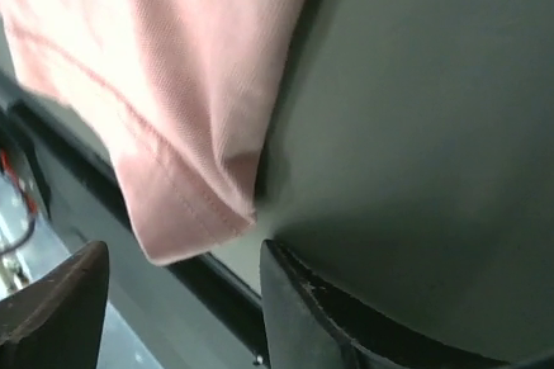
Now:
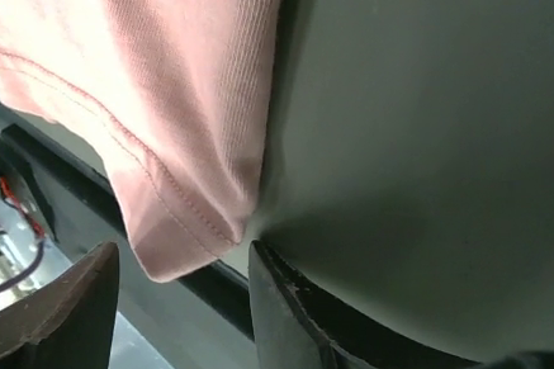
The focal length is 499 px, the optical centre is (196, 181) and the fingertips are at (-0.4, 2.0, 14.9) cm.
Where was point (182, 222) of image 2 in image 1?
[191, 207]
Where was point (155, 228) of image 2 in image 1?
[161, 211]
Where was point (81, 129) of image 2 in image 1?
[93, 116]
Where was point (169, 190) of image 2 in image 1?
[181, 177]
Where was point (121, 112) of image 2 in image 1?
[137, 104]
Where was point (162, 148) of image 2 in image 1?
[175, 141]
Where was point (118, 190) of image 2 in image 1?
[123, 175]
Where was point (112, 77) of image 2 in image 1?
[130, 74]
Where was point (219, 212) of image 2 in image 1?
[227, 204]
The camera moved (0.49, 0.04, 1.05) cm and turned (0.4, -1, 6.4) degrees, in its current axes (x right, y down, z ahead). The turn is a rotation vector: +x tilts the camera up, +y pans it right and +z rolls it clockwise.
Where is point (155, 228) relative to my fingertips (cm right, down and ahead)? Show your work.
Match in image 1: (161, 211)
Lens distortion: small
With the camera's turn undone = (161, 211) rotated by (-0.4, 1, -6.4) degrees = (173, 218)
Parallax in x = 173 - 155 = 18 px
Pixels from centre = 173 - 196 = -23 px
Depth = (focal length · move right - pixels from centre · move ahead) / parallax = (499 · 0.49 - (-23) · 1.05) / 18 = (244.51 - (-24.15)) / 18 = 268.66 / 18 = 14.9 cm
Right of the camera = (x - centre x) · depth / focal length = (155 - 196) · 14.9 / 499 = -1.2 cm
Down from the camera = (y - centre y) · depth / focal length = (228 - 181) · 14.9 / 499 = 1.4 cm
From the fingertips = (right, down, depth) - fingertips = (-1.2, 1.4, 14.9) - (-0.4, 2.0, 14.9) = (-0.8, -0.6, 0.0) cm
Would closing now pinch that exact spot? yes
